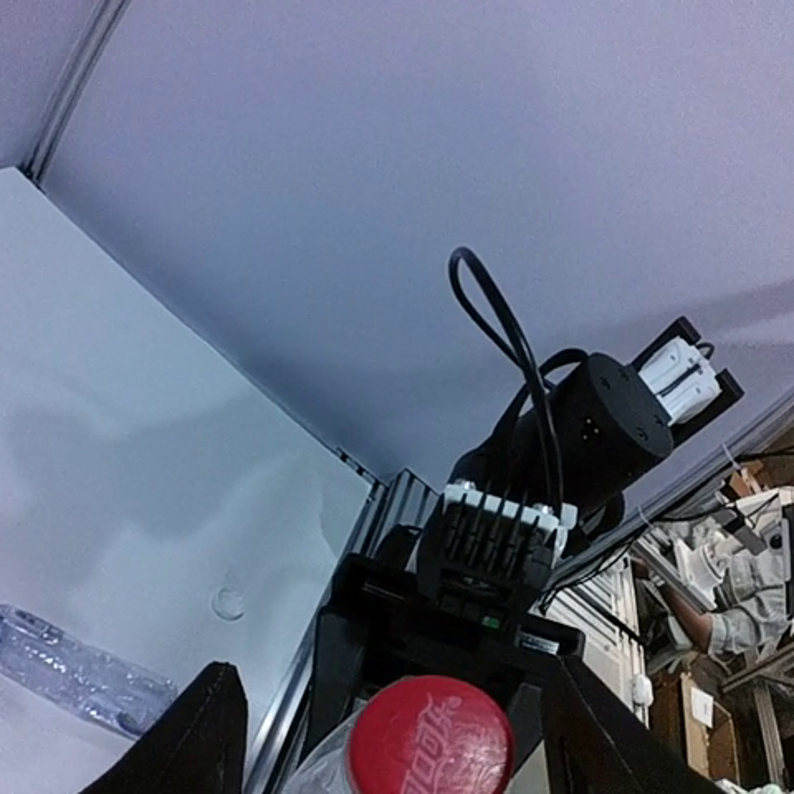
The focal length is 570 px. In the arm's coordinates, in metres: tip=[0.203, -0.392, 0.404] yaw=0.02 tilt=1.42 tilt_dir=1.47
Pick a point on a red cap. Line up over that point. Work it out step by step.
Red cap: pixel (429, 736)
Going straight down, the gripper lands: below the image
Gap right in the image ≈ 0.011 m
Gap up in the image ≈ -0.011 m, ignoring height (the point only appears above the landing spot because of the viewpoint)
Image right, in the arm's axes = (cos(yaw), sin(yaw)) = (cos(0.02), sin(0.02)) = (1.000, 0.020)
Image up, in the arm's axes = (-sin(yaw), cos(yaw)) = (-0.020, 1.000)
Move = gap right × image right + gap up × image up = 0.011 × (1.000, 0.020) + (-0.011) × (-0.020, 1.000) = (0.011, -0.011) m
New position = tip + move = (0.203, -0.392) + (0.011, -0.011) = (0.214, -0.403) m
Length of the move = √(0.011² + (-0.011)²) = 0.016 m
Lined up before moving (within 0.02 m)? 0.016 < 0.02, so yes
